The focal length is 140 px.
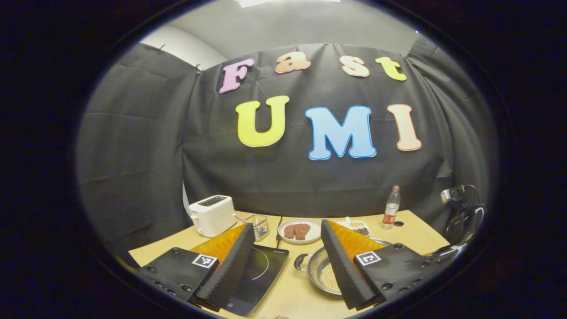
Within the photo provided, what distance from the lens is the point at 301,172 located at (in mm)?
748

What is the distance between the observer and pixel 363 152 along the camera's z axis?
2.147 ft

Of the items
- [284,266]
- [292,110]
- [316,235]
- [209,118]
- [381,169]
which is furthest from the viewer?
[209,118]

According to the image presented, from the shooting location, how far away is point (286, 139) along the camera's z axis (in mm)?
766

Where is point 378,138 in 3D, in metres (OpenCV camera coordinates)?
(0.498, -0.143, 0.626)

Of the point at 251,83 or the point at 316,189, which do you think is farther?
the point at 251,83

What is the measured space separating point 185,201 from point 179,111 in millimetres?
840

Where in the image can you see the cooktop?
[257, 274]

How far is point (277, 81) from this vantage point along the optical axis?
2.544 ft

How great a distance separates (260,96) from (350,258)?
0.932 metres

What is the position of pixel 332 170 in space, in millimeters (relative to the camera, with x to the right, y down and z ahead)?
(246, 51, 701)

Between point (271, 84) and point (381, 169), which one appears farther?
point (271, 84)

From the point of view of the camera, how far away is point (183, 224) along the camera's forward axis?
784 mm

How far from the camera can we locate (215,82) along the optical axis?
2.956ft

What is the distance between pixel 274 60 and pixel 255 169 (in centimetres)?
89.2

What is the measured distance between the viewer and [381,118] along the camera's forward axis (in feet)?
2.027

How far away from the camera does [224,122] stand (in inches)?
33.44

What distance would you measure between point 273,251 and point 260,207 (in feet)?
1.510
